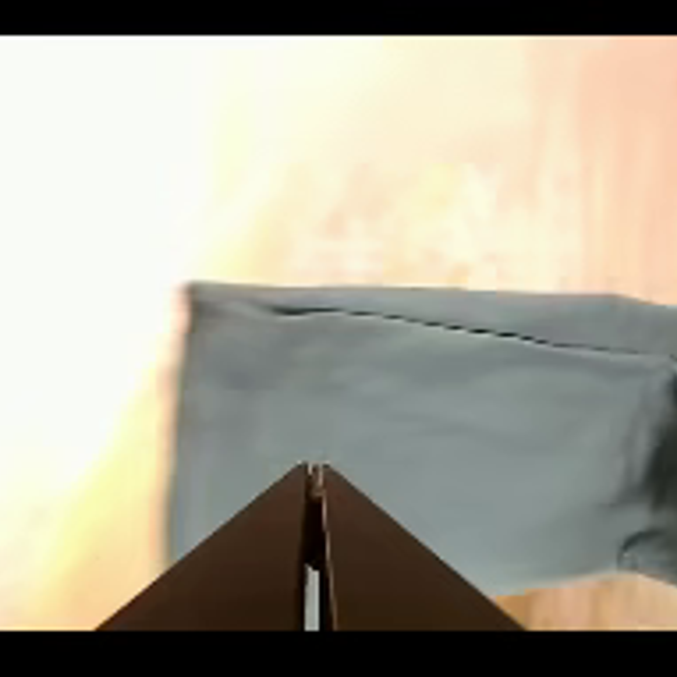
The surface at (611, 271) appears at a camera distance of 19.2 in.
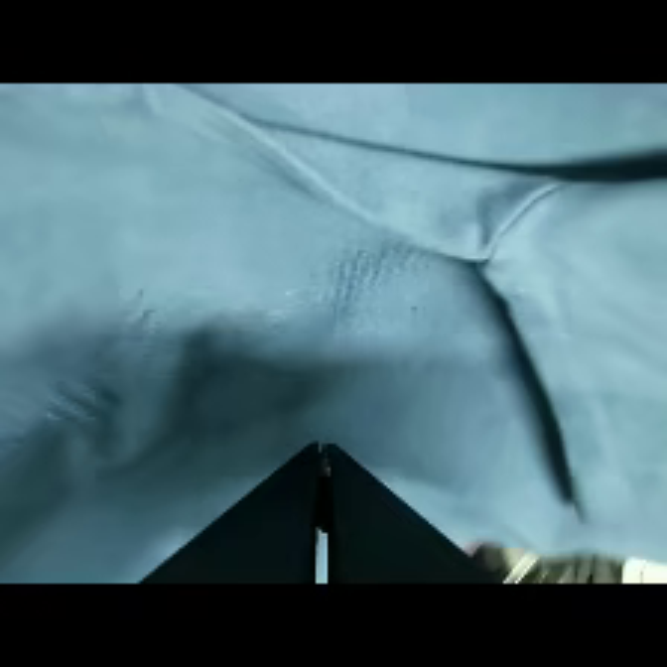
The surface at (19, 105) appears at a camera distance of 5.3 in.
